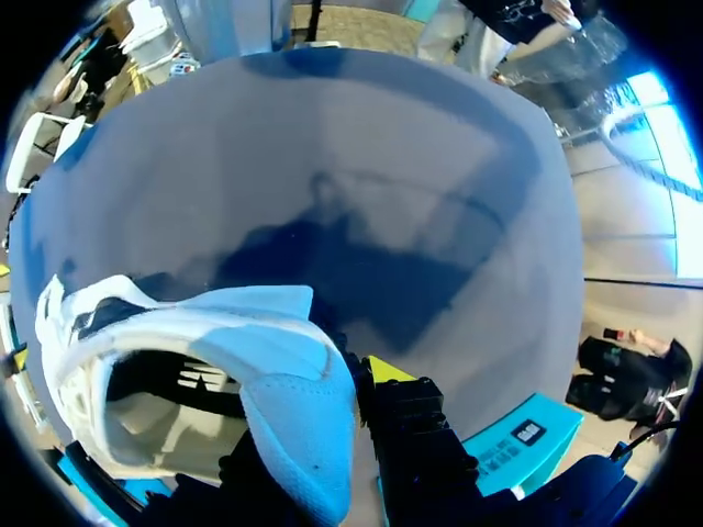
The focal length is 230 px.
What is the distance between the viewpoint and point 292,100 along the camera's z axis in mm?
216

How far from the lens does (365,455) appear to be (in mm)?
243

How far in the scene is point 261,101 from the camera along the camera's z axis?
209mm

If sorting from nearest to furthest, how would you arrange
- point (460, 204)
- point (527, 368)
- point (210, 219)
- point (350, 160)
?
1. point (210, 219)
2. point (350, 160)
3. point (460, 204)
4. point (527, 368)

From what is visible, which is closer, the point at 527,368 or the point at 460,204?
the point at 460,204

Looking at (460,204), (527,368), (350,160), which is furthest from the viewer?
(527,368)

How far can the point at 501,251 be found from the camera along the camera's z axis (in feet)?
0.911

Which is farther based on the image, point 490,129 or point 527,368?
point 527,368

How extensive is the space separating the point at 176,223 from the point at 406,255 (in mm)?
256

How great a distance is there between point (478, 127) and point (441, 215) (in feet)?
0.595

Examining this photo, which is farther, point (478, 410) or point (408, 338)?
point (478, 410)

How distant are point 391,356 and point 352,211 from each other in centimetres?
16.4

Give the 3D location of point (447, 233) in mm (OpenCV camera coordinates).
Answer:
(117, -42, 257)

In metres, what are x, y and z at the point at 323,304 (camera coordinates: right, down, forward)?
(-0.026, 0.036, 0.230)

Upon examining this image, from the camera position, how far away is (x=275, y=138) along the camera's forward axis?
21.5cm

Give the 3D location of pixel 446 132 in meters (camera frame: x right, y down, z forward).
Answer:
(0.132, -0.187, 0.257)

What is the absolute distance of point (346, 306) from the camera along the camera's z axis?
9.23 inches

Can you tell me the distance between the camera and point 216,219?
8.09 inches

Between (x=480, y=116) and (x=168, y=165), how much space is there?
44.9 cm

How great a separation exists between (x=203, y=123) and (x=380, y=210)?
0.782 feet

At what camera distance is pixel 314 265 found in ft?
0.745

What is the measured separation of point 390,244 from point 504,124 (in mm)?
333

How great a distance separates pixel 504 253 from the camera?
0.280 metres
